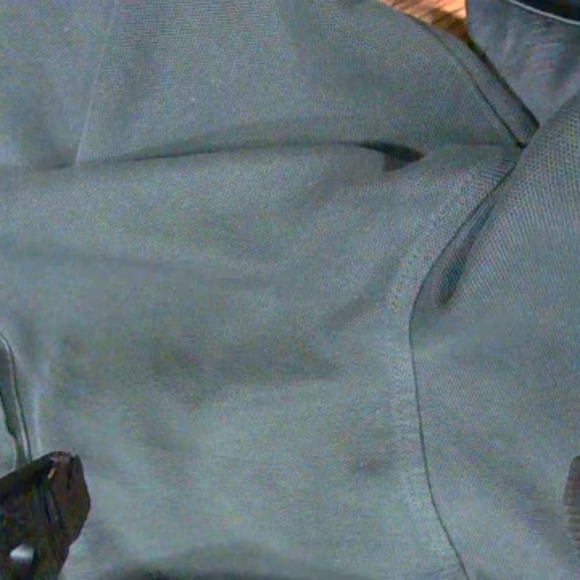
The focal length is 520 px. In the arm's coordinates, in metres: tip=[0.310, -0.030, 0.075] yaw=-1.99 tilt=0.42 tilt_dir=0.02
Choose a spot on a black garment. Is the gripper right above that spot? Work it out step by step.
Black garment: at (282, 289)
Where the gripper would land: (373, 377)
Error right in the image ≈ -0.033 m
Error up in the image ≈ 0.030 m
Image right, in the arm's axes = (cos(yaw), sin(yaw)) = (cos(-1.99), sin(-1.99)) = (-0.407, -0.913)
Image up, in the arm's axes = (-sin(yaw), cos(yaw)) = (0.913, -0.407)
Move = error right × image right + error up × image up = -0.033 × (-0.407, -0.913) + 0.030 × (0.913, -0.407) = (0.041, 0.018) m
Target = tip + move = (0.310, -0.030) + (0.041, 0.018) = (0.351, -0.012) m
Length of the move = √(0.041² + 0.018²) = 0.045 m
Lined up (within 0.02 m)? 0.045 ≥ 0.02, so no
